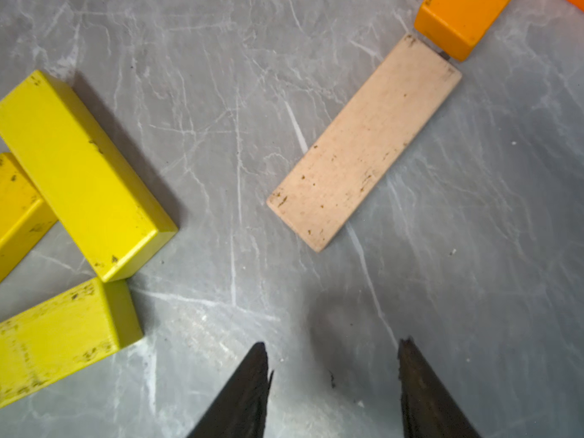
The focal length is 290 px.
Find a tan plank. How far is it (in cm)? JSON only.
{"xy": [387, 112], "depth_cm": 11.8}
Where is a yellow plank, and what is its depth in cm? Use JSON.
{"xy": [119, 225], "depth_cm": 11.7}
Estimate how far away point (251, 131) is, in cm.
13.4
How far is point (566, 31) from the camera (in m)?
0.134
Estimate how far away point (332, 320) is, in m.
0.122
